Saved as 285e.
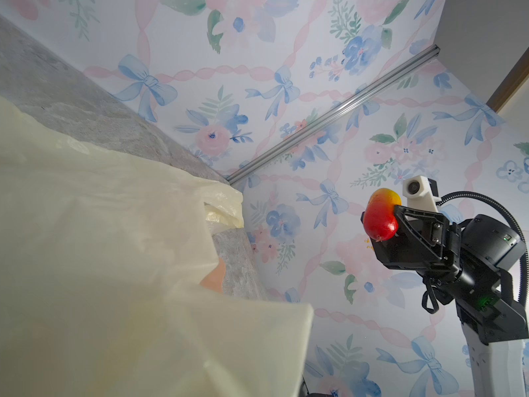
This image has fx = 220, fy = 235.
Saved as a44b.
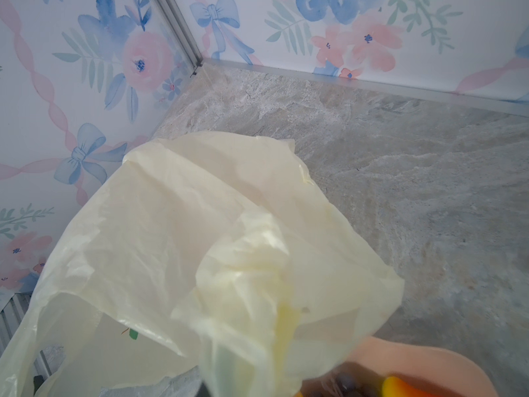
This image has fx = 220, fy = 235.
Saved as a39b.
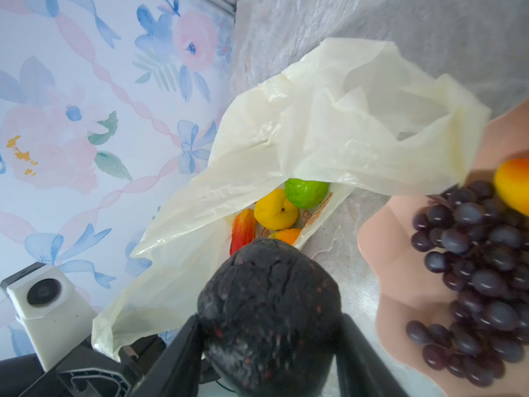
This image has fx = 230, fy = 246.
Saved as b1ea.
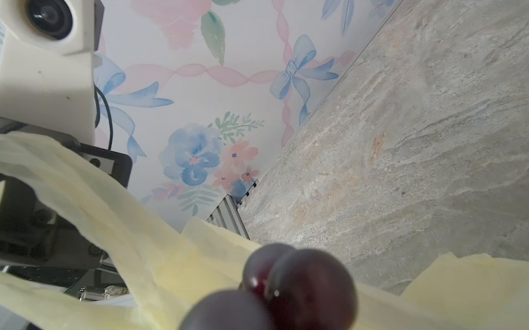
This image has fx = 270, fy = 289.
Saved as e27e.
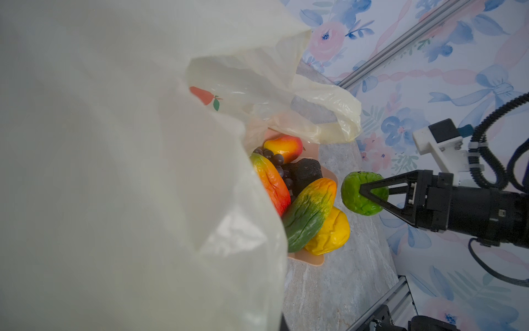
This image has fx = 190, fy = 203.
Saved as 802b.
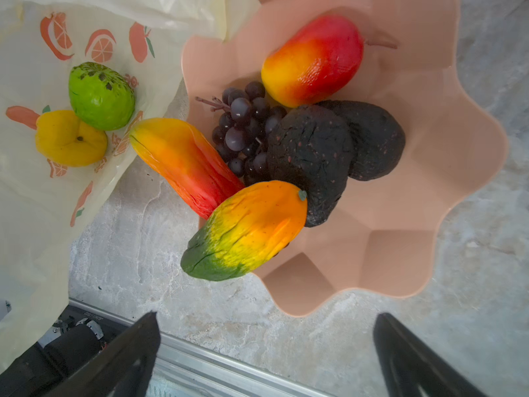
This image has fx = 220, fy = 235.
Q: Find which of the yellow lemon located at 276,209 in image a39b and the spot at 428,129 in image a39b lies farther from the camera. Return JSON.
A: {"result": "yellow lemon located at 276,209 in image a39b"}
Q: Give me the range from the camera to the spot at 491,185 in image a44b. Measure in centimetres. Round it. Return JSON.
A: {"result_cm": 32}
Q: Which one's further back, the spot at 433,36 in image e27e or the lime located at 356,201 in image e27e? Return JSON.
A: {"result": "spot at 433,36 in image e27e"}
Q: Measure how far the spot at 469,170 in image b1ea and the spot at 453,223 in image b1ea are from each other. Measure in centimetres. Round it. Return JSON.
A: {"result_cm": 7}
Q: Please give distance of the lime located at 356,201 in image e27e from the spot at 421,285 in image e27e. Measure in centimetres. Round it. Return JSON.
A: {"result_cm": 56}
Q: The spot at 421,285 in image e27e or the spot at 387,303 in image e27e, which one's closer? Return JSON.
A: {"result": "spot at 387,303 in image e27e"}
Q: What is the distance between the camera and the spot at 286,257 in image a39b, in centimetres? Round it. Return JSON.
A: {"result_cm": 9}
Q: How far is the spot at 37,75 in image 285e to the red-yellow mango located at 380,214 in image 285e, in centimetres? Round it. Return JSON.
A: {"result_cm": 57}
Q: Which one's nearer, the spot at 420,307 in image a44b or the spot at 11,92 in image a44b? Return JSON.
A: {"result": "spot at 420,307 in image a44b"}
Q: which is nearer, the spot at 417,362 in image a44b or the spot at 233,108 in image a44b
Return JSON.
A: {"result": "spot at 417,362 in image a44b"}
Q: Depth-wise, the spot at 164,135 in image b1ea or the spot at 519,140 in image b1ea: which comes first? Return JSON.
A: {"result": "spot at 519,140 in image b1ea"}
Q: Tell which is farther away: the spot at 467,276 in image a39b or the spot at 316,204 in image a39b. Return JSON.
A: {"result": "spot at 316,204 in image a39b"}
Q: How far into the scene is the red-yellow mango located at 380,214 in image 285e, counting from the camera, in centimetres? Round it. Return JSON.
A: {"result_cm": 29}
